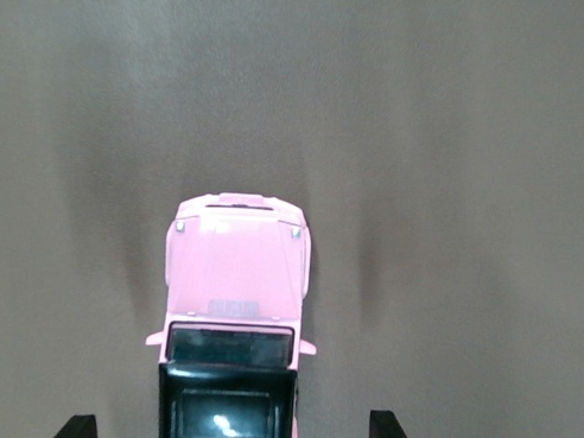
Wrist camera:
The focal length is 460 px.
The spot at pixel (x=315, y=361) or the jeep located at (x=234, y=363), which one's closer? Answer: The jeep located at (x=234, y=363).
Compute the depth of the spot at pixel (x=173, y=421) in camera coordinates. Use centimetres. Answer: About 12.6 centimetres.
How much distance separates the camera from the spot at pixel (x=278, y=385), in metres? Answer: About 0.127 metres.
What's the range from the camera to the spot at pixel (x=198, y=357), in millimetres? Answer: About 127 millimetres.
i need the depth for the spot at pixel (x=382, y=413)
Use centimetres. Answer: About 14.3 centimetres.
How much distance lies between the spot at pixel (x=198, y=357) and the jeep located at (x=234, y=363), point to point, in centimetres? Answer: About 1.0 centimetres.
